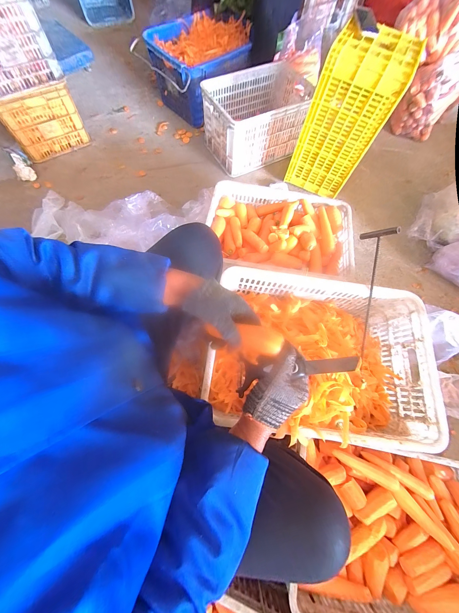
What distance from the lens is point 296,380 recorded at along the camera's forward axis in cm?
32.0

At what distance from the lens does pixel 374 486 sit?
0.568m

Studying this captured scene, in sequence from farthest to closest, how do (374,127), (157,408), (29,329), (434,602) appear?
1. (374,127)
2. (434,602)
3. (157,408)
4. (29,329)

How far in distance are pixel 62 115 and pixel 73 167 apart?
22.5cm

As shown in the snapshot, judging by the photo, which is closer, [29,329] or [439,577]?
[29,329]

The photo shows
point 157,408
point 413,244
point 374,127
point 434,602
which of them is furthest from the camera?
point 413,244

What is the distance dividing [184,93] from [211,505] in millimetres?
1657

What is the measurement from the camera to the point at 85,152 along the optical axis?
1206 mm

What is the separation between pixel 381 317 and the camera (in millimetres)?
773

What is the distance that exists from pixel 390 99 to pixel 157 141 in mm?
1172

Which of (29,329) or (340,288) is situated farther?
(340,288)

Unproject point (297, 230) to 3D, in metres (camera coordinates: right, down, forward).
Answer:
(0.247, -0.278, 0.775)

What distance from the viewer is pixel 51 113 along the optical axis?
1.046 m

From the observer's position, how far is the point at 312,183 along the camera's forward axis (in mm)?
1148

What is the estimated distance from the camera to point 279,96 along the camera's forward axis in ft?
4.025

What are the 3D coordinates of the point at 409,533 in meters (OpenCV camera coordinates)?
(0.459, 0.577, 0.539)

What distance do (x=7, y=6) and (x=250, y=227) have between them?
1.261m

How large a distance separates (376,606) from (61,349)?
0.872m

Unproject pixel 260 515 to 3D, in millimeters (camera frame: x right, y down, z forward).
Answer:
(49, 329, 333)

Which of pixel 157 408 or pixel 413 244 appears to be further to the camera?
pixel 413 244

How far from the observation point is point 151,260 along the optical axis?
13.42 inches

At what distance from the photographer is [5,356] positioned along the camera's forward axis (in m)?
0.174

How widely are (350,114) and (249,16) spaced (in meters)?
1.042
